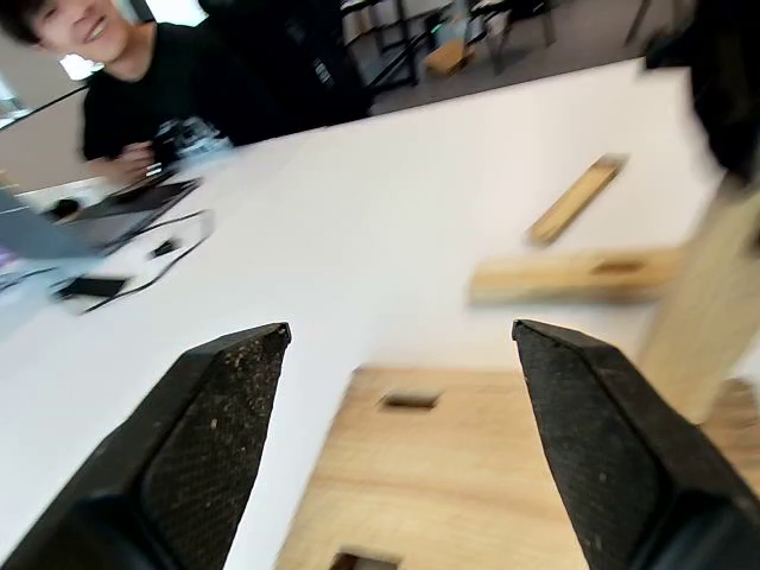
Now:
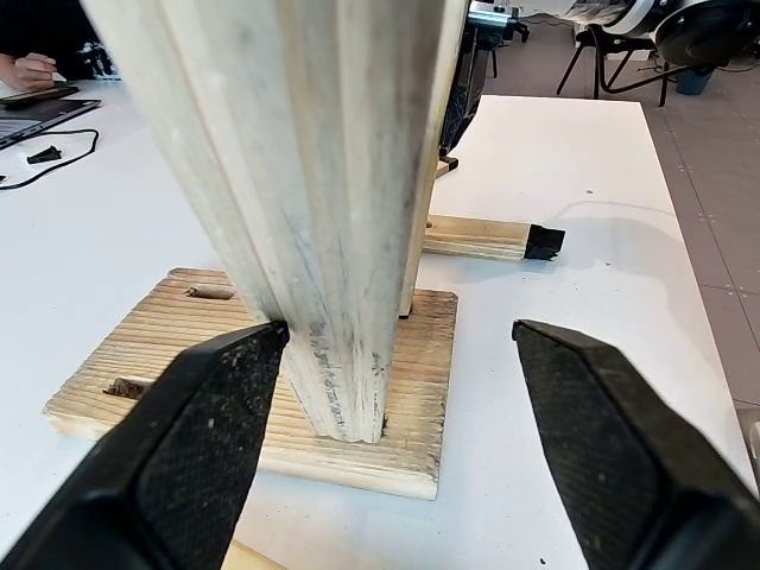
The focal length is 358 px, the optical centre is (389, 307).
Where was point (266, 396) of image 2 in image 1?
on the gripper
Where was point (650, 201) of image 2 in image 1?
out of view
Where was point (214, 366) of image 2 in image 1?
on the gripper
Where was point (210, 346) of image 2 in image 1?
on the gripper
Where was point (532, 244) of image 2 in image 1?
out of view
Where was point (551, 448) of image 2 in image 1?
on the gripper
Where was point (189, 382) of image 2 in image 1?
on the gripper
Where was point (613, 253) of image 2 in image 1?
out of view
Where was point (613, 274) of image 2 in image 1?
out of view
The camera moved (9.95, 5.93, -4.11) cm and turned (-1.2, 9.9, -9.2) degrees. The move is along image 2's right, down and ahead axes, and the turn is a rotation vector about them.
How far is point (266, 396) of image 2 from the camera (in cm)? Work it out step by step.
In image 1: it moves with the camera, so can't triangulate
Estimated depth ≈ 8.3 cm
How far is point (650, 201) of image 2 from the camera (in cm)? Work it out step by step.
In image 1: out of view, so can't triangulate
Estimated depth ≈ 37.6 cm
